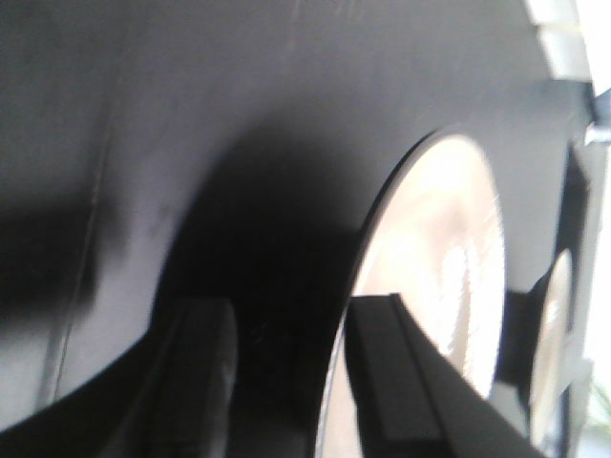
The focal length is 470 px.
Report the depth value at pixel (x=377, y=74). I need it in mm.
272 millimeters
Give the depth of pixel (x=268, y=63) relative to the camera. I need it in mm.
198 millimeters
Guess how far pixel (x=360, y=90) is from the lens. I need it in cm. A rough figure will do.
26 centimeters
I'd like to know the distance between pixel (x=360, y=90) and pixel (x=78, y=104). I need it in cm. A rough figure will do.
16 centimeters
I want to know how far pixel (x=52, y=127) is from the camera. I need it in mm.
133 millimeters
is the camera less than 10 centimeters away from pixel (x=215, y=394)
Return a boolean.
True
